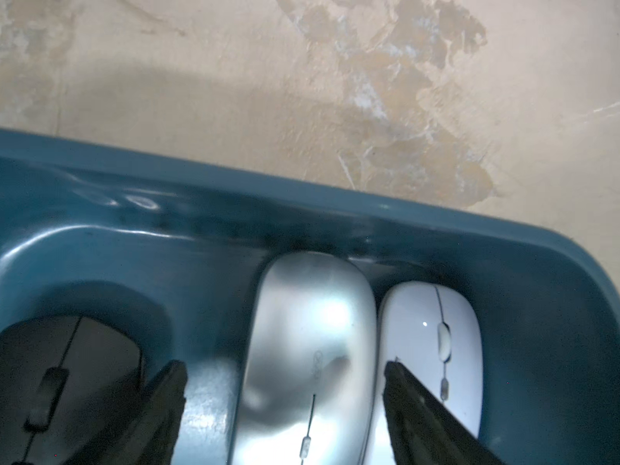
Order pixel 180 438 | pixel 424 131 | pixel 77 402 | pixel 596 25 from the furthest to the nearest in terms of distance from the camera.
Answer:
pixel 596 25 → pixel 424 131 → pixel 180 438 → pixel 77 402

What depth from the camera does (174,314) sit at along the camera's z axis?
0.369 ft

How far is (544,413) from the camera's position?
118 millimetres

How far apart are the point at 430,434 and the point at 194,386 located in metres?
0.096

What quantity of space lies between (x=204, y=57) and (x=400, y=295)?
14.1 cm

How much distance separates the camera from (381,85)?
14.8cm

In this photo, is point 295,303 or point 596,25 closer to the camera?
point 295,303

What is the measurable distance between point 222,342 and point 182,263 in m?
0.039

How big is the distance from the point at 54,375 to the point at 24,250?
0.049 m

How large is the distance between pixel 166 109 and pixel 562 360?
19.3 cm

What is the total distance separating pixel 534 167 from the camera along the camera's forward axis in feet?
0.589

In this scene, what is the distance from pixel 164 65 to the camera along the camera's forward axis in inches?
4.53

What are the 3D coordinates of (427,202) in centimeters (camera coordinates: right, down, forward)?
(6.6, -1.6, 15.6)

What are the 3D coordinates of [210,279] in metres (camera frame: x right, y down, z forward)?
(-0.046, 0.020, 0.117)

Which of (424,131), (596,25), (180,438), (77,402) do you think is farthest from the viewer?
(596,25)

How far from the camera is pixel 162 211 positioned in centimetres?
10.0

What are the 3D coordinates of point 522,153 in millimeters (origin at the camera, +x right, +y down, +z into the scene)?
(132, -46, 177)

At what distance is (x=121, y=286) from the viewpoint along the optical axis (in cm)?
10.6

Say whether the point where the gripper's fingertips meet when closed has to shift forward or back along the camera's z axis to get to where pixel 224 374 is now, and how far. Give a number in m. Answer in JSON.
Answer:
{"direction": "forward", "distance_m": 0.024}

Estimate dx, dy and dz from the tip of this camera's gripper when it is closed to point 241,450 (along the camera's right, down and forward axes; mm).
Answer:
(-18, 26, 1)

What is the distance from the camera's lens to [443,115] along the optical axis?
0.160 metres

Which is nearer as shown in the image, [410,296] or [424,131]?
[410,296]

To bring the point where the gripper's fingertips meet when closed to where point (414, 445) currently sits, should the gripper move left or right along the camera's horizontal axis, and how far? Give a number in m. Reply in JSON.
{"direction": "right", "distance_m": 0.040}

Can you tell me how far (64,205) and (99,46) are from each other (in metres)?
0.070

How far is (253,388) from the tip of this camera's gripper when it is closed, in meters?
0.014

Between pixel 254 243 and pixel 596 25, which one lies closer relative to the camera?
pixel 254 243

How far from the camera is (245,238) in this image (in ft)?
0.393
